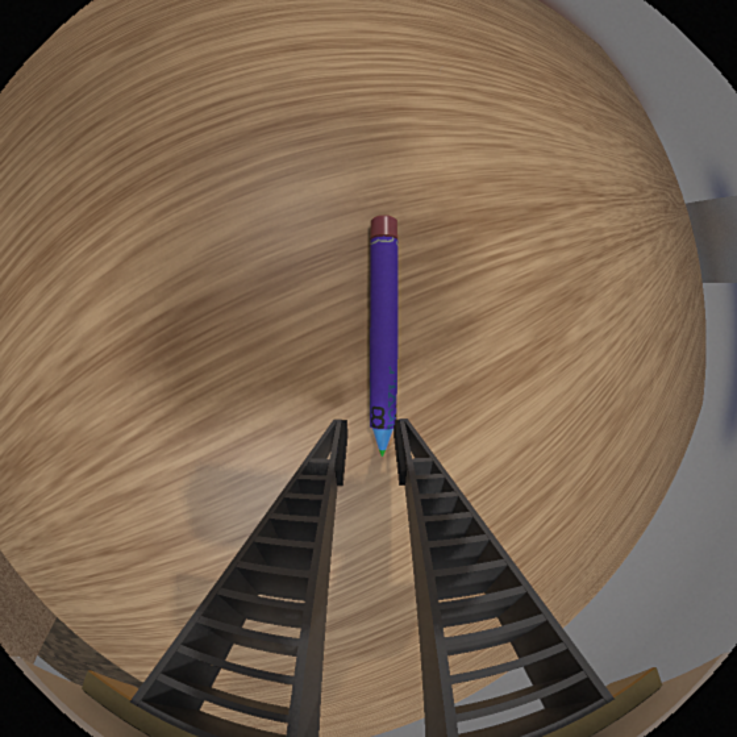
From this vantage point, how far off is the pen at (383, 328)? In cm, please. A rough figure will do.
11 cm
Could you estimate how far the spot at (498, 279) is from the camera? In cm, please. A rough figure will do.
13 cm
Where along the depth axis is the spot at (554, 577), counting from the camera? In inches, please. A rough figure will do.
8 in
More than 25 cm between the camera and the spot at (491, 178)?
No
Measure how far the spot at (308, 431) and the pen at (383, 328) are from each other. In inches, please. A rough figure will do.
2 in
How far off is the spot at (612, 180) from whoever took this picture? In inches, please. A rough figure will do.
7 in
